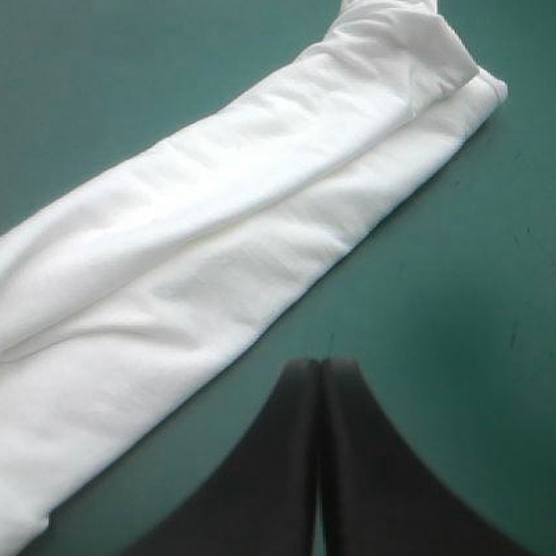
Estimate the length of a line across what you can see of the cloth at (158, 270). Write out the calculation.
Real span: about 13.0 cm
Opposite edges: (81, 185), (235, 356)
Span in pixels = sqrt((235 - 81)^2 + (356 - 185)^2) = 230 px
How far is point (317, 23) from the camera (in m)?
0.468
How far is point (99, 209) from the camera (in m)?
0.367
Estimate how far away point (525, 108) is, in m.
0.475
